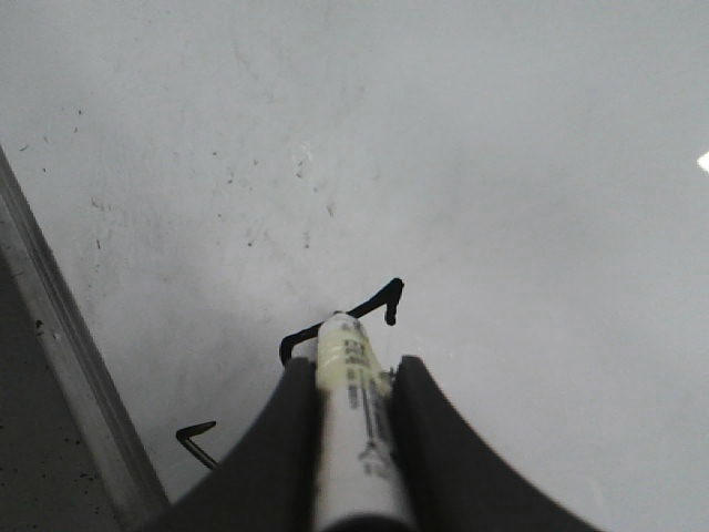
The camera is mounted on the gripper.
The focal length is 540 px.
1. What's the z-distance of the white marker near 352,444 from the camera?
8.9 centimetres
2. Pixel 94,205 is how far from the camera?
22.3 centimetres
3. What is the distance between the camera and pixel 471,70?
18.9 centimetres
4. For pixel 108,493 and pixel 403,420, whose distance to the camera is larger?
pixel 108,493
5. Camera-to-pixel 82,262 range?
22.1 centimetres
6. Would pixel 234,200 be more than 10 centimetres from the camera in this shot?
yes
